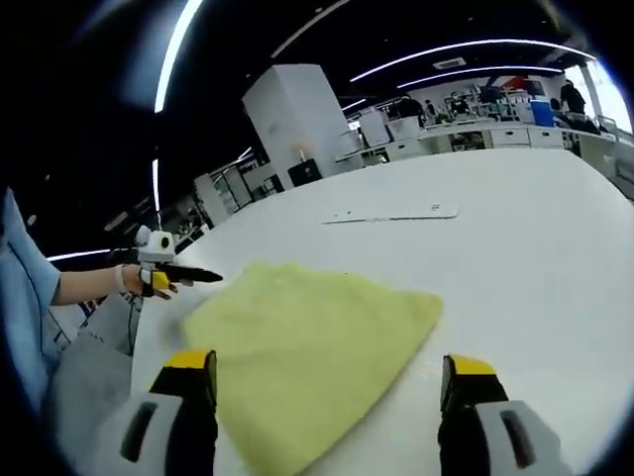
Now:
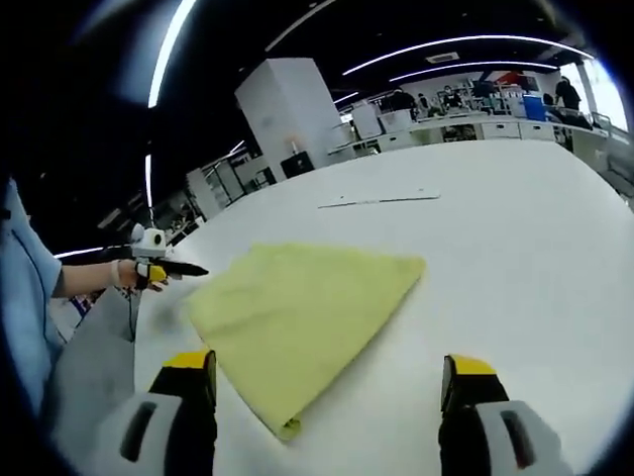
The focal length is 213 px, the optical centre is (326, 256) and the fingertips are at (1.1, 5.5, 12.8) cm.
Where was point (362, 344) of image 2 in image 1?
[371, 403]
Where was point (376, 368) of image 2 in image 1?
[386, 420]
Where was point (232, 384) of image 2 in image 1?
[227, 432]
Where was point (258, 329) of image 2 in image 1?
[257, 368]
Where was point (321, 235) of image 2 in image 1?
[325, 259]
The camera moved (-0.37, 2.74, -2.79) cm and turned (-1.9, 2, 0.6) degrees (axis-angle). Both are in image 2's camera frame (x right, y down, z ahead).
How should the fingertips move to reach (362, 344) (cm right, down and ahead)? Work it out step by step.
Same point in image 1: (371, 403)
Lens distortion: too large to triangulate
Depth by eye ≈ 15.5 cm
Right of the camera ≈ 2.8 cm
Down from the camera ≈ 6.9 cm
Offset = (right, down, depth) - fingertips = (2.8, 6.9, 15.5) - (1.1, 5.5, 12.8) = (1.7, 1.4, 2.7) cm
Is that point where the fingertips would close? no
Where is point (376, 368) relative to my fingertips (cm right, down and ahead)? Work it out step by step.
Same point in image 1: (386, 420)
Lens distortion: too large to triangulate
Depth by eye ≈ 13.7 cm
Right of the camera ≈ 3.6 cm
Down from the camera ≈ 8.2 cm
Offset = (right, down, depth) - fingertips = (3.6, 8.2, 13.7) - (1.1, 5.5, 12.8) = (2.5, 2.7, 0.9) cm
Is that point where the fingertips would close? no
